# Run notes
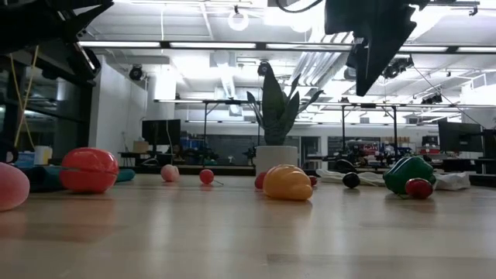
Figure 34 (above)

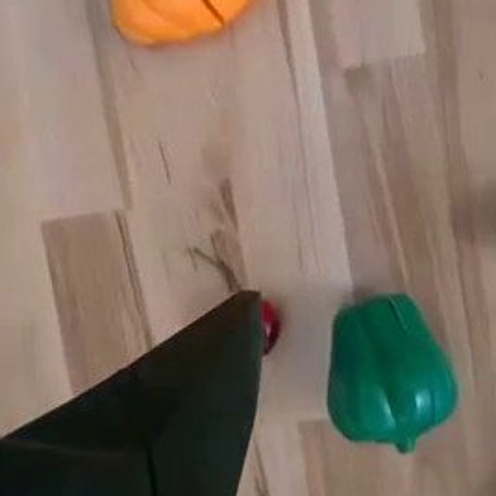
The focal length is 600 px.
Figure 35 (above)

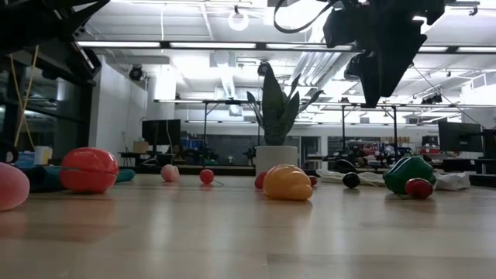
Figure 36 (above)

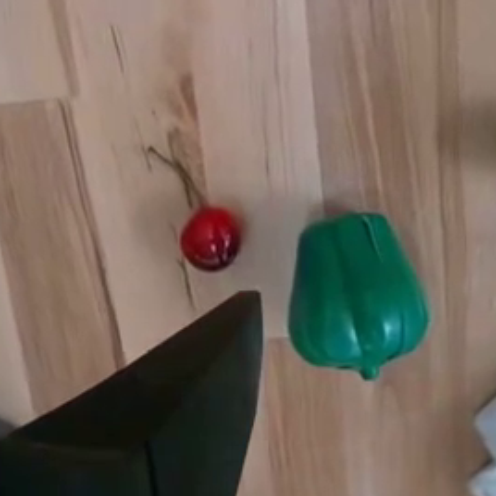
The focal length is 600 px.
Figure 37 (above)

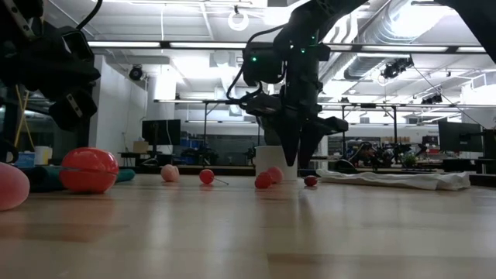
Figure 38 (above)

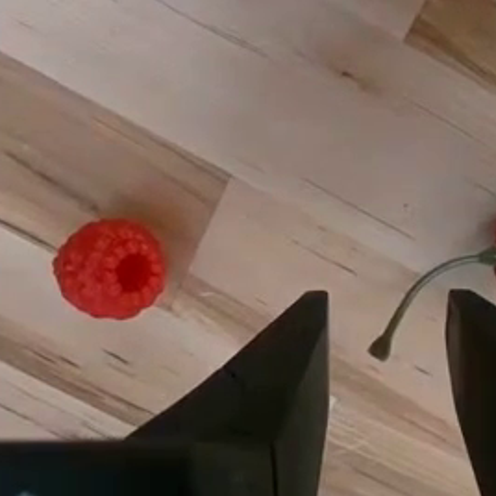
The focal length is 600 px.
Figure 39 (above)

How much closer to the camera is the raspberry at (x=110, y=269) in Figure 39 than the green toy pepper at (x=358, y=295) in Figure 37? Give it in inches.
2.5 in.
